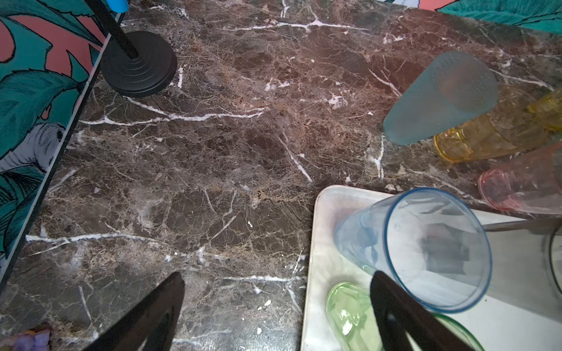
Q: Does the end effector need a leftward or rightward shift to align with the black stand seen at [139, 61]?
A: Left, I think.
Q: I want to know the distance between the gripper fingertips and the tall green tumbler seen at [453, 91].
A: My estimate: 269 millimeters.
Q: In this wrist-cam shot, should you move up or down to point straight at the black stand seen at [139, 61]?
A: Up in the wrist-cam view.
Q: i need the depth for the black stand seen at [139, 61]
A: Its depth is about 311 millimeters.
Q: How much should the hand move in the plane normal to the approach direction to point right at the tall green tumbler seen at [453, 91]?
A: Go 198 millimeters right and 62 millimeters up.
